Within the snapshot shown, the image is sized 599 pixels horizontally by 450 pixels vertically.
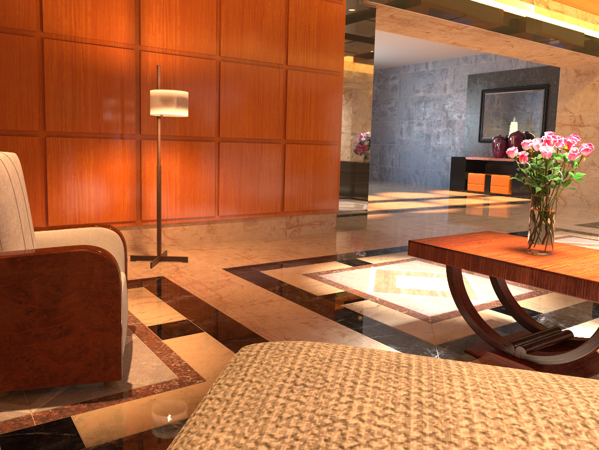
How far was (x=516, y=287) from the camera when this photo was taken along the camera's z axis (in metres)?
3.95

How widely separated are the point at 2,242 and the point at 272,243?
3523 millimetres

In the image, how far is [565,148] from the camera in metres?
2.47

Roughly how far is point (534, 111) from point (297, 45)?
331 inches

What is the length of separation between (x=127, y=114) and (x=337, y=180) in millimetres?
2572

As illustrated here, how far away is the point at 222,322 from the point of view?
301 centimetres

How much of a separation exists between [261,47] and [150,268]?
258 centimetres

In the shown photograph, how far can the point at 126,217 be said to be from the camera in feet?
15.7

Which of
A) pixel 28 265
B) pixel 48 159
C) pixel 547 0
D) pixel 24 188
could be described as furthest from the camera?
pixel 547 0

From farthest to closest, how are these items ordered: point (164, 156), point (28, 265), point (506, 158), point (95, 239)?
1. point (506, 158)
2. point (164, 156)
3. point (95, 239)
4. point (28, 265)

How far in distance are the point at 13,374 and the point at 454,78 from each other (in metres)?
13.6

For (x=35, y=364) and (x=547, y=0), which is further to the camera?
(x=547, y=0)

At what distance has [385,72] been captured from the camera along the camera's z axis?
16.0 metres

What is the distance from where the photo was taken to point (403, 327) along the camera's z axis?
3.00 meters

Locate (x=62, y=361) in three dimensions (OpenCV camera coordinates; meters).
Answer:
(-0.95, 0.63, 2.07)

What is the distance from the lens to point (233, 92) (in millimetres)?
5277

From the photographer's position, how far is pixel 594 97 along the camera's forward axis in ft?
32.6

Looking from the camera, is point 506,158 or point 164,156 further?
point 506,158

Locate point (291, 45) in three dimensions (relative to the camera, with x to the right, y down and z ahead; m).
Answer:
(-0.09, -1.72, 5.61)

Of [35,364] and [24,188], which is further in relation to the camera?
[24,188]

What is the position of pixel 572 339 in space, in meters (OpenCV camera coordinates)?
(1.39, 0.68, 2.63)

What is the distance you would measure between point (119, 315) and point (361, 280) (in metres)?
2.28

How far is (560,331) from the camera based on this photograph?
2733 mm
